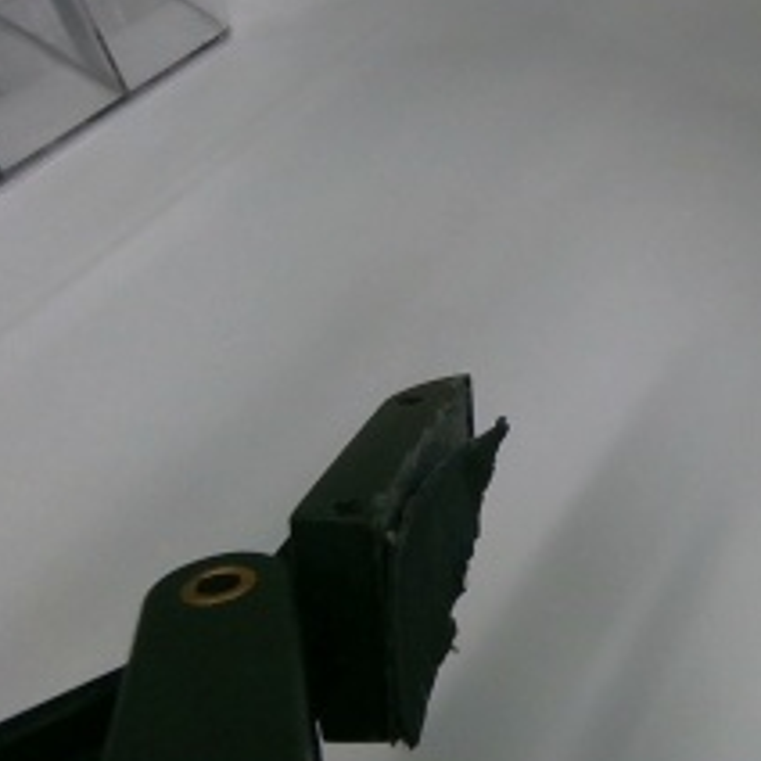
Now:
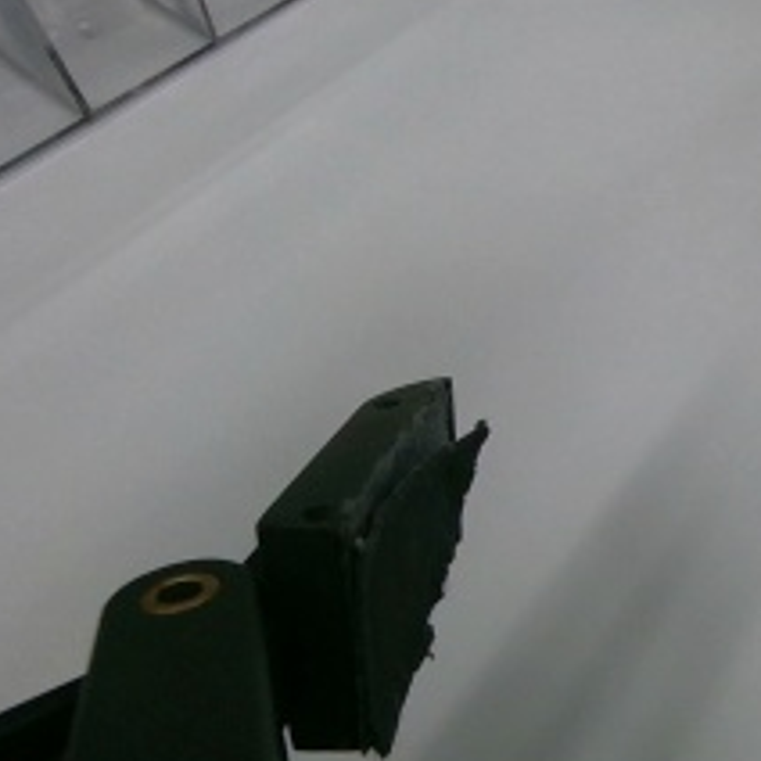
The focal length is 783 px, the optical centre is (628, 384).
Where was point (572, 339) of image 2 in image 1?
[507, 364]
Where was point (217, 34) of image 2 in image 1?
[128, 87]
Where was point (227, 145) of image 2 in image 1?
[148, 196]
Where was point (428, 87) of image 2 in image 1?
[349, 126]
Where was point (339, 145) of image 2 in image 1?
[262, 189]
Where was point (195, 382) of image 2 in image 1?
[127, 435]
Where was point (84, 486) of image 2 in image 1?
[16, 550]
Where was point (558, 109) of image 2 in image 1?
[480, 140]
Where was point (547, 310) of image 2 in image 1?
[480, 337]
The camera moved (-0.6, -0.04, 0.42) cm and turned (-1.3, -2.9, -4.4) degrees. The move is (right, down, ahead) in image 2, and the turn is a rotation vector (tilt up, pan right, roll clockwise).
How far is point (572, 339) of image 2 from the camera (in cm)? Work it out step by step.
Same point in image 1: (507, 364)
Lens distortion: small
Corrected for the turn = (507, 364) rotated by (1.3, 2.9, 4.4) degrees = (550, 339)
Shift in x = 550 − 572 = -22 px
Pixels from centre = 550 − 628 = -78 px
Depth = (focal length × move right − pixels from centre × move ahead) ÷ shift = (783 × (-0.6) − (-78) × 0.42) ÷ (-22) = (-469.8 − (-32.76)) ÷ (-22) = -437.04 ÷ (-22) = 19.9 cm
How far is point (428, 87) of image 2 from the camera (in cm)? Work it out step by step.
Same point in image 1: (349, 126)
Lens distortion: small
Corrected for the turn = (349, 126) rotated by (1.3, 2.9, 4.4) degrees = (412, 91)
Shift in x = 412 − 428 = -16 px
Pixels from centre = 412 − 628 = -216 px
Depth = (focal length × move right − pixels from centre × move ahead) ÷ shift = (783 × (-0.6) − (-216) × 0.42) ÷ (-16) = (-469.8 − (-90.72)) ÷ (-16) = -379.08 ÷ (-16) = 23.7 cm
